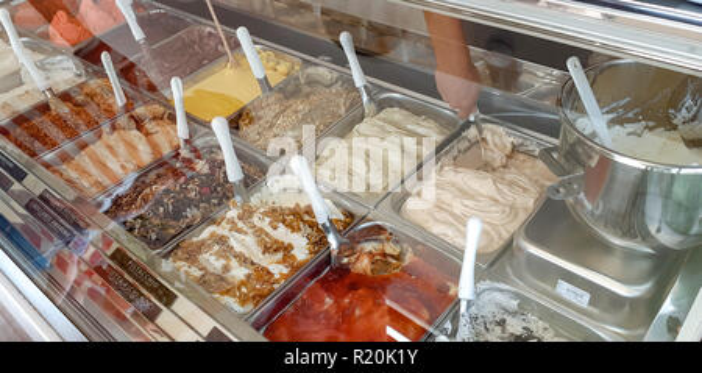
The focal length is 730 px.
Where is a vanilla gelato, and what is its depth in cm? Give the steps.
Pixel: (253, 248)
Endpoints: (191, 278), (347, 213)
Apparent size = √((347 - 191)² + (278 - 213)²) = 169 px
True size ≈ 29.0 cm
Depth = focal length × true size / apparent size = 730 × 29.0 / 169 = 125.3 cm
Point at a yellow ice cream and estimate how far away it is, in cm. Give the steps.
Pixel: (233, 86)
Endpoints: (186, 110), (289, 61)
Apparent size = √((289 - 186)² + (110 - 61)²) = 114 px
True size ≈ 25.5 cm
Depth = focal length × true size / apparent size = 730 × 25.5 / 114 = 163.3 cm
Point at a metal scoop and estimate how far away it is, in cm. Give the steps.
Pixel: (468, 278)
Endpoints: (462, 341), (473, 217)
Apparent size = √((473 - 462)² + (341 - 217)²) = 124 px
True size ≈ 17.0 cm
Depth = focal length × true size / apparent size = 730 × 17.0 / 124 = 100.1 cm
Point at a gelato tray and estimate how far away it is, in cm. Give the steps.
Pixel: (367, 292)
Endpoints: (251, 323), (459, 266)
Apparent size = √((459 - 251)² + (323 - 266)²) = 216 px
True size ≈ 33.6 cm
Depth = focal length × true size / apparent size = 730 × 33.6 / 216 = 113.6 cm
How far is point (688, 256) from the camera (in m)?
1.027
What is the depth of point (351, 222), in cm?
124.8
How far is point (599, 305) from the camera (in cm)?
101.1
